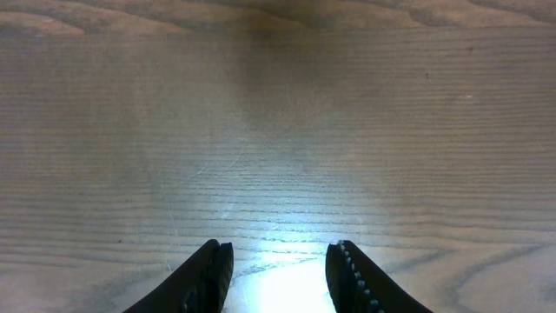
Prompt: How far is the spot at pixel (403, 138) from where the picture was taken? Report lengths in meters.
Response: 0.223 m.

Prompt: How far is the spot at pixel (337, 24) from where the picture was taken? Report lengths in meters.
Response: 0.208 m.

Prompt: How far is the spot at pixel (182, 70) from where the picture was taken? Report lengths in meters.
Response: 0.208 m.

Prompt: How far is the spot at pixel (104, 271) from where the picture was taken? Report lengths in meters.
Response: 0.228 m.

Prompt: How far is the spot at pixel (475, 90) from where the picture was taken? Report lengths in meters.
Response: 0.219 m.

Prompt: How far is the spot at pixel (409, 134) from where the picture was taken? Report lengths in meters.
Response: 0.222 m.

